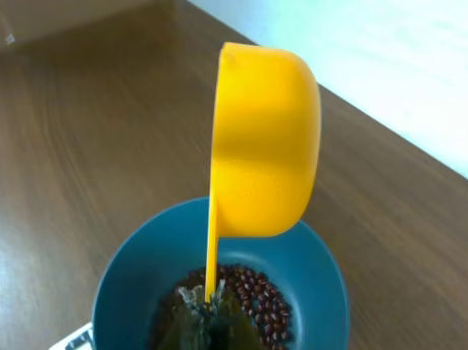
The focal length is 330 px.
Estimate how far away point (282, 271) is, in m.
0.278
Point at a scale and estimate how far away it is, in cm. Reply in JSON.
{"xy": [78, 346], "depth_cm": 29.0}
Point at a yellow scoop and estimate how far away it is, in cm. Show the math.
Position in the image: (267, 107)
Opposite edges: (211, 171), (313, 178)
Apparent span = √((313 - 211)² + (178 - 171)²) = 102 px
Physical span ≈ 3.0 cm
Distance = focal length × physical span / apparent span = 330 × 3.0 / 102 = 9.7 cm
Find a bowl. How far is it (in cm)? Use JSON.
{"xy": [161, 252], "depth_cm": 28.5}
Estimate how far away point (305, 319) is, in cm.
25.3
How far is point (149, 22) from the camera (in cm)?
77.6
